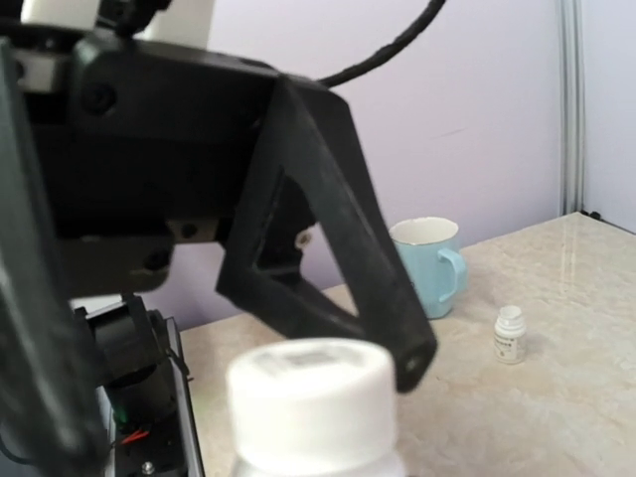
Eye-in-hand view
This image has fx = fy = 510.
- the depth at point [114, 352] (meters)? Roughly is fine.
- 0.43 m or so.
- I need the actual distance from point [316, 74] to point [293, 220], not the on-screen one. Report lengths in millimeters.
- About 591 mm.
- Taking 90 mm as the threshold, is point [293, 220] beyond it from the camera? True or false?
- true
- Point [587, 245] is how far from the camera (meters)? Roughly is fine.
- 0.73 m from the camera.
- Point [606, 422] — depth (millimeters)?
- Approximately 410 mm.
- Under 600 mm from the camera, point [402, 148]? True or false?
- false
